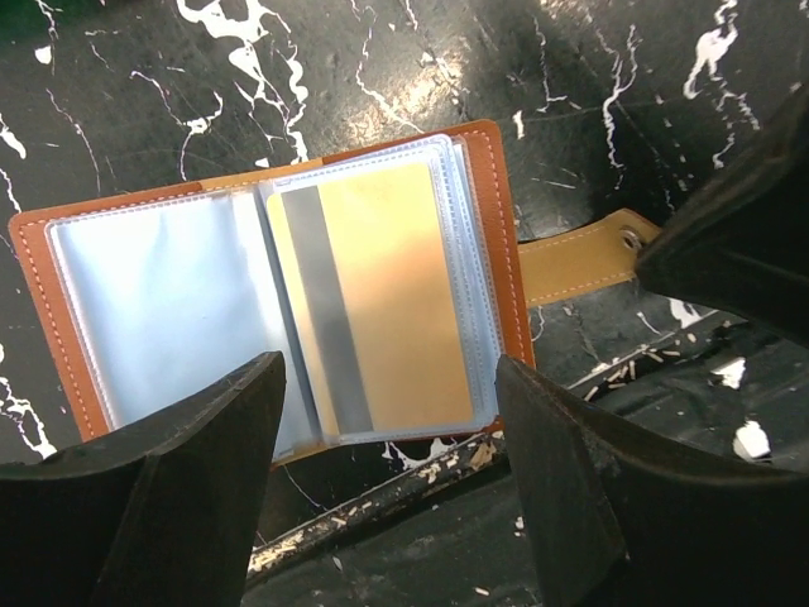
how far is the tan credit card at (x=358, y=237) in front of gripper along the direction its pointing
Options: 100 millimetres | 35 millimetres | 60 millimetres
35 millimetres

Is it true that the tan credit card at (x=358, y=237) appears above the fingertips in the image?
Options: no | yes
yes

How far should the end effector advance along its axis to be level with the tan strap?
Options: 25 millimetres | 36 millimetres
36 millimetres

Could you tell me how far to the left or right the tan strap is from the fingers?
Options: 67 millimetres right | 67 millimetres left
67 millimetres right

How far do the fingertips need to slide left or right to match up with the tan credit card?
10 millimetres left.

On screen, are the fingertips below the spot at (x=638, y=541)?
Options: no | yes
no

